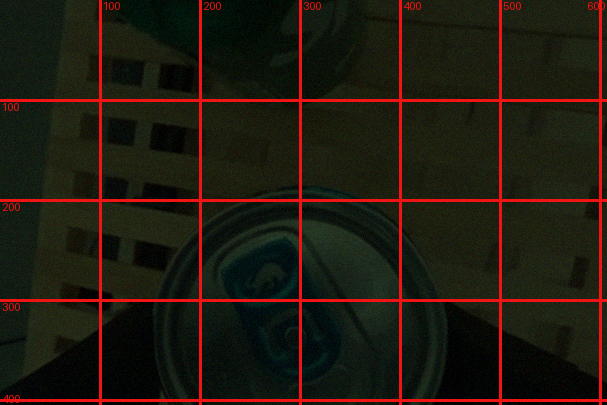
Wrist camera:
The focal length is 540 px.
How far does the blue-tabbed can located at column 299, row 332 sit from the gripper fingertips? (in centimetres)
1.4 cm
